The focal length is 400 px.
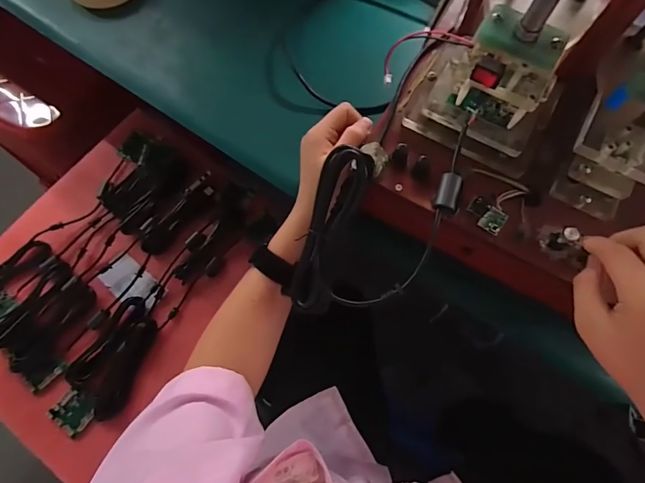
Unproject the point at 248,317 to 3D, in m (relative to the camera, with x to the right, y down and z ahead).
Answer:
(-0.068, 0.071, 0.366)

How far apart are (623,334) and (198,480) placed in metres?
0.29

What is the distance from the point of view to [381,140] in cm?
34.9

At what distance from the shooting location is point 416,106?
0.36 meters

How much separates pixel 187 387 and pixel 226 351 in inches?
1.72

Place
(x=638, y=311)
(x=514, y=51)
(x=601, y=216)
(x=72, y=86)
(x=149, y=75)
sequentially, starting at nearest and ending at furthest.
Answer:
1. (x=638, y=311)
2. (x=514, y=51)
3. (x=601, y=216)
4. (x=149, y=75)
5. (x=72, y=86)

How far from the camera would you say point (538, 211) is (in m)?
0.33

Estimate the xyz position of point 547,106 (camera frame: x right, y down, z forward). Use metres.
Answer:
(0.197, -0.118, 0.346)

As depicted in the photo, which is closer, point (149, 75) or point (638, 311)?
point (638, 311)

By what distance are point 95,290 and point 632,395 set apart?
660mm

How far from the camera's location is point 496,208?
0.33m

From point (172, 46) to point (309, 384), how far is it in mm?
581

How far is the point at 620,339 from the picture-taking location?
25.7 cm

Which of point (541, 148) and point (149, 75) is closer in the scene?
point (541, 148)

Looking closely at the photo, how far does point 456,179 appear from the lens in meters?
0.32

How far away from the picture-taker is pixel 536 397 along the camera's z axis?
706 mm

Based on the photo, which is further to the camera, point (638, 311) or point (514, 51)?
point (514, 51)

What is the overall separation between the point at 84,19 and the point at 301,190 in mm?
368

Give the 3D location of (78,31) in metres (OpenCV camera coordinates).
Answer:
(-0.298, -0.257, 0.484)

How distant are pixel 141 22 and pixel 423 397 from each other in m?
0.75

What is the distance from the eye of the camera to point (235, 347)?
0.36 m

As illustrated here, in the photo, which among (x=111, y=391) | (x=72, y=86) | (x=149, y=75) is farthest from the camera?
(x=72, y=86)

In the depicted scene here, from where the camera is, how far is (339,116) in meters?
0.37
